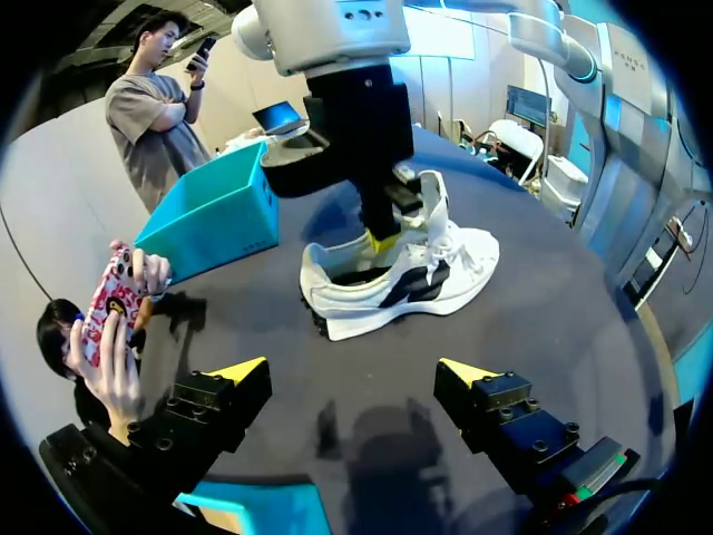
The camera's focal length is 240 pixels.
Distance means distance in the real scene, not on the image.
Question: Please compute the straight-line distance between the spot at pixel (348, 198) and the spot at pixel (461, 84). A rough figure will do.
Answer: ~223cm

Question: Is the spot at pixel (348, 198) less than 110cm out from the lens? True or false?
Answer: True

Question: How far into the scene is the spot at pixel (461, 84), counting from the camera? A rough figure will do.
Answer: ~157cm

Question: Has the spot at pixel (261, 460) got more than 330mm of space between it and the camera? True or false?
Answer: False

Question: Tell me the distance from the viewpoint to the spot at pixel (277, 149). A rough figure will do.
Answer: ~16cm

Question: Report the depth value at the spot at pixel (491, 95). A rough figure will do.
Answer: ~162cm

